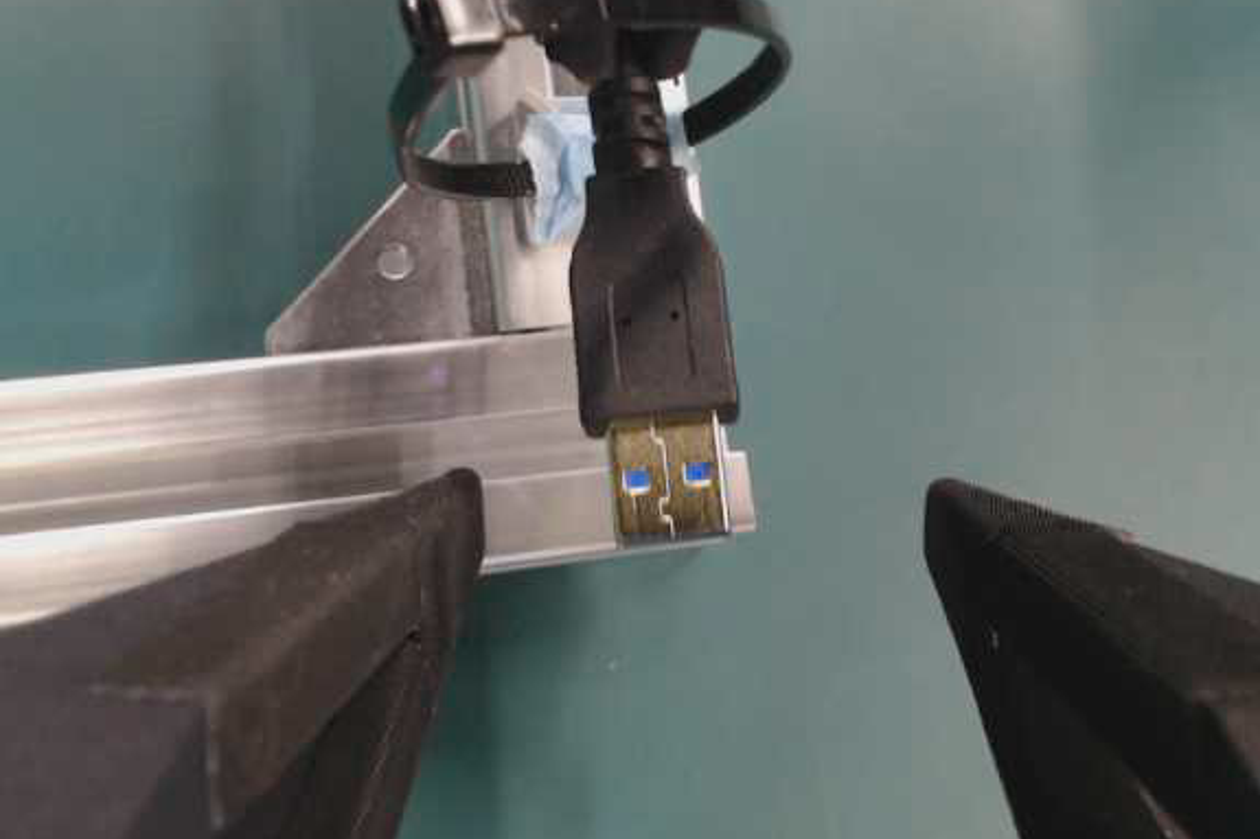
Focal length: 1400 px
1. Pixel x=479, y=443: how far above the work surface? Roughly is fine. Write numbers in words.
three centimetres
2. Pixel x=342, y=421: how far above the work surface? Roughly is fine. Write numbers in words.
three centimetres
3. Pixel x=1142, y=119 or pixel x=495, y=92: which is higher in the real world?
pixel x=495, y=92
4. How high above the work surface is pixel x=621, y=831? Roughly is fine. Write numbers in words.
zero centimetres
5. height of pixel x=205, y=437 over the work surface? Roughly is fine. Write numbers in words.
three centimetres
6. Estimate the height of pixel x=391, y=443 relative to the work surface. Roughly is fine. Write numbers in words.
three centimetres
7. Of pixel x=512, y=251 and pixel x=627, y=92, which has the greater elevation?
pixel x=627, y=92
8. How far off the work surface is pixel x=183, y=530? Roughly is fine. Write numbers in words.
three centimetres
